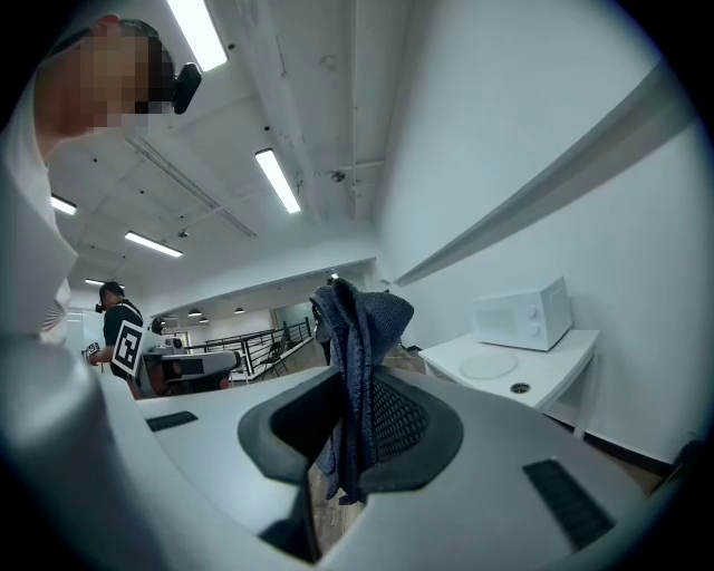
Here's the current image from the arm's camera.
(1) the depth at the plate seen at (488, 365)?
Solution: 0.56 meters
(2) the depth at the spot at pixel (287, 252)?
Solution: 3.68 meters
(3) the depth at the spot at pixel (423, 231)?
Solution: 1.77 meters
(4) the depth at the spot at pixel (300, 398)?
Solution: 0.07 meters
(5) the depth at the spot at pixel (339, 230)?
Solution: 3.81 meters
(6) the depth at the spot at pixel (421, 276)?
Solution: 2.50 meters
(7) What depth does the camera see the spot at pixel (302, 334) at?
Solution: 5.74 meters
